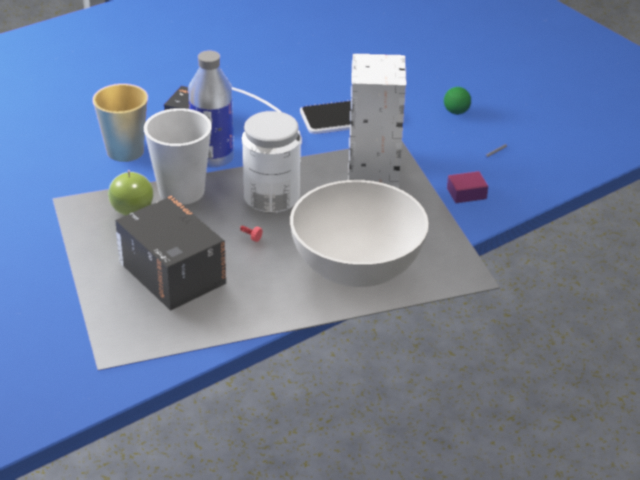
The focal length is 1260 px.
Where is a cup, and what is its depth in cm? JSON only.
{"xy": [179, 160], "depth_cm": 167.1}
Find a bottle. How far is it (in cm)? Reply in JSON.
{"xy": [214, 107], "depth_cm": 174.1}
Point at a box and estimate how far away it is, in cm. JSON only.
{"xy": [171, 252], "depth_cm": 153.4}
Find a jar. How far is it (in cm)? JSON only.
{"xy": [271, 162], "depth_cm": 165.8}
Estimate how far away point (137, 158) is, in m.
1.816
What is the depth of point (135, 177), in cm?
168.3
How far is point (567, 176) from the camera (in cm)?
180.1
